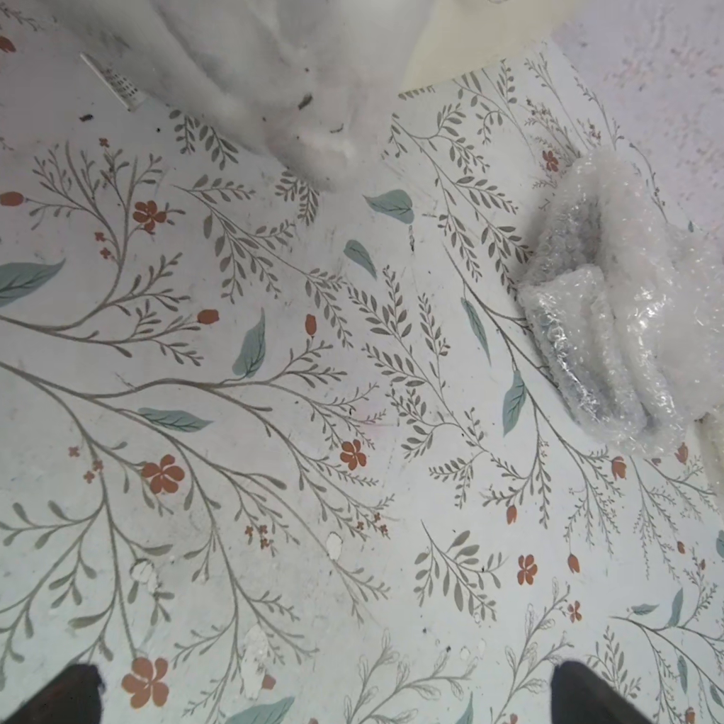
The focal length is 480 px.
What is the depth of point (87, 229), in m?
0.191
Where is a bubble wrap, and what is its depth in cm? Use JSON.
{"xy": [628, 290], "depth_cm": 26.5}
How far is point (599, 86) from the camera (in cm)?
34.3
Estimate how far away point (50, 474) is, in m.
0.176
